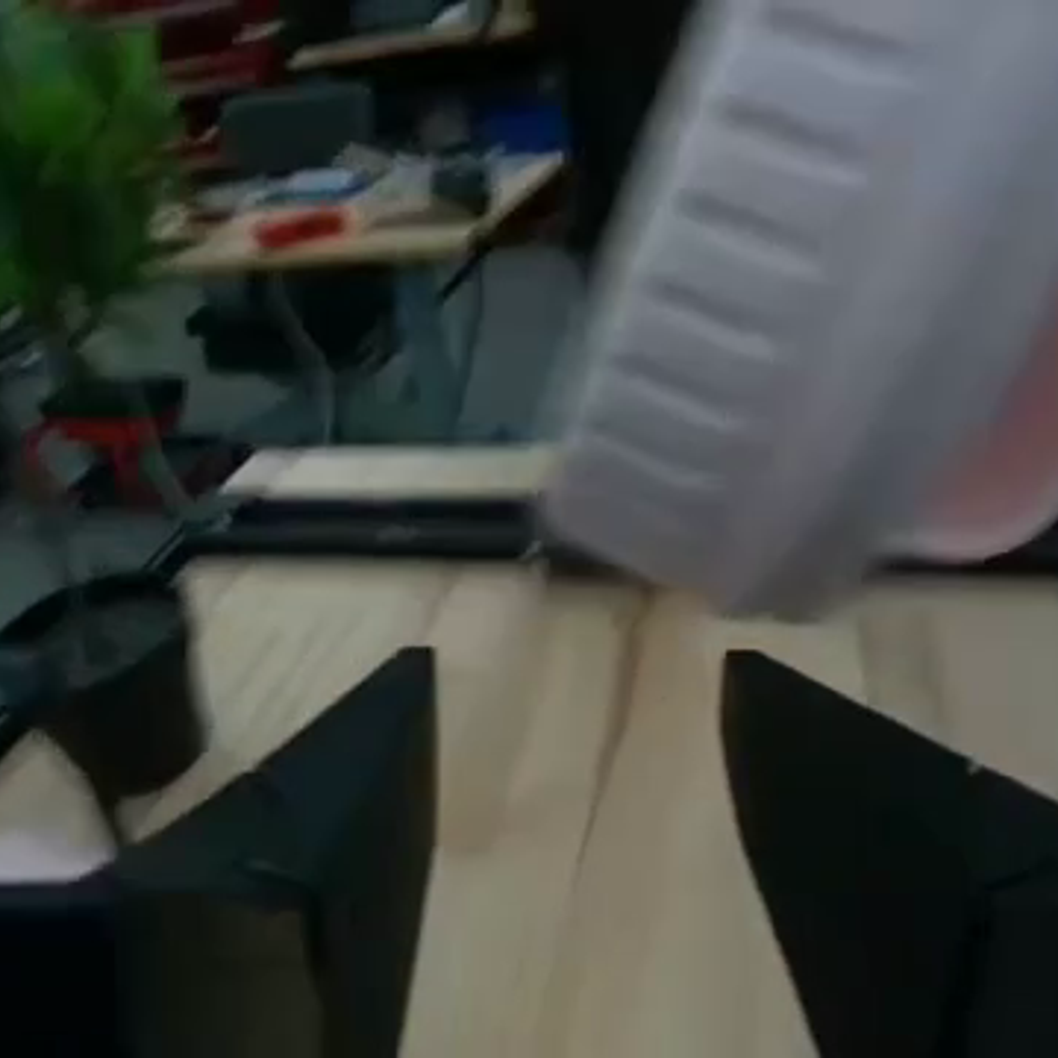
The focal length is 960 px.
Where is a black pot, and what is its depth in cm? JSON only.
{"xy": [116, 709], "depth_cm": 52.0}
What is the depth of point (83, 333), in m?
0.425
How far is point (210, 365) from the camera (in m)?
2.919
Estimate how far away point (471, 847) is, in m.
0.506
